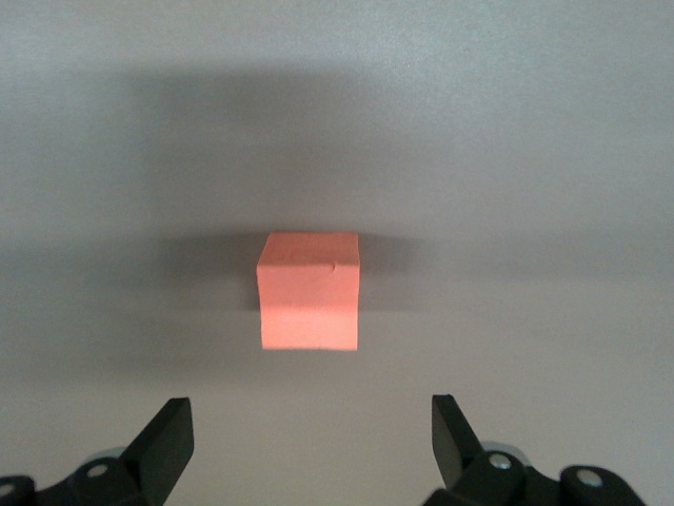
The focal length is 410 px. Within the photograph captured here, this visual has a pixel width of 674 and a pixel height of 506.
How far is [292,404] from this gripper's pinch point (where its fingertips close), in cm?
21.5

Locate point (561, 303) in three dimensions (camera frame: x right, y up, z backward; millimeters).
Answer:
(173, -38, -316)

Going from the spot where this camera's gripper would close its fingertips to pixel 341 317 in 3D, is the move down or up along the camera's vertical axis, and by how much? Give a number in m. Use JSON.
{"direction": "up", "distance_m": 0.020}

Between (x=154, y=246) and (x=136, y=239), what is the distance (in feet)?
0.044

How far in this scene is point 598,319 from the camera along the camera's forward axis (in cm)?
32.1

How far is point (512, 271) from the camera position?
30.6 cm

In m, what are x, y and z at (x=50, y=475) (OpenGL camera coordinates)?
(-0.291, -0.222, -0.406)

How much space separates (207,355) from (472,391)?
229 mm

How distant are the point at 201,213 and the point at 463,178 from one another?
186mm

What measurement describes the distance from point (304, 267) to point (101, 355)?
223mm

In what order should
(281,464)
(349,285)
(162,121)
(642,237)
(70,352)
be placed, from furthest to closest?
(281,464) → (70,352) → (642,237) → (162,121) → (349,285)

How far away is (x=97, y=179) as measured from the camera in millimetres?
285

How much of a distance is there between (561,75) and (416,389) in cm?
26.0

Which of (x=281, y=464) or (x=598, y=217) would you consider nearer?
(x=598, y=217)

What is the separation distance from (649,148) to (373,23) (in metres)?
0.199

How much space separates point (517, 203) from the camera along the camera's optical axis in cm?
28.5

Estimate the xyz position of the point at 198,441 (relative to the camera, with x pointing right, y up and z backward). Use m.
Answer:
(-0.134, -0.177, -0.384)

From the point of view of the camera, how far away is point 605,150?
0.269 meters

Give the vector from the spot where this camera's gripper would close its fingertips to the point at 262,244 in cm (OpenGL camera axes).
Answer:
(-4.6, 6.8, -13.9)

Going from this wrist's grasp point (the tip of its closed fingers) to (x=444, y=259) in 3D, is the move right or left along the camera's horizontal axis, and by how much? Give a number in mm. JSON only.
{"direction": "right", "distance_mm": 89}

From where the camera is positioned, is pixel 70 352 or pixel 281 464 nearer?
pixel 70 352

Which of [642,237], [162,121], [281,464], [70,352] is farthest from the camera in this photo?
[281,464]

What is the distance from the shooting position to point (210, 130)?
26.9cm

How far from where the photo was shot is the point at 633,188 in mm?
279

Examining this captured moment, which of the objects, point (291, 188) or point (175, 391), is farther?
point (175, 391)

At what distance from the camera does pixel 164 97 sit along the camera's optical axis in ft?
0.859

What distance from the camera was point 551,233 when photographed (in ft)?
0.962
